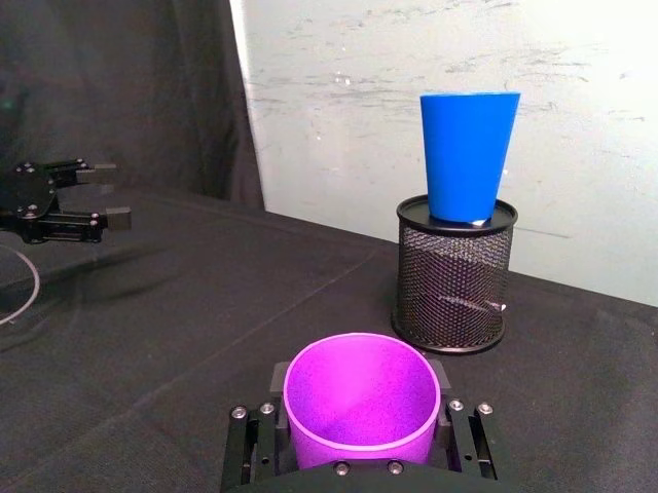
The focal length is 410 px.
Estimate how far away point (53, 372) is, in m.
0.291
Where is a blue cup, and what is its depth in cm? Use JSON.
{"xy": [468, 156], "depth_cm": 25.3}
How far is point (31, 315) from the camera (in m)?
0.368
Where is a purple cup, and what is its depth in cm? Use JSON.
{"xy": [362, 399], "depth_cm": 16.8}
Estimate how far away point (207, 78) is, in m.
0.890
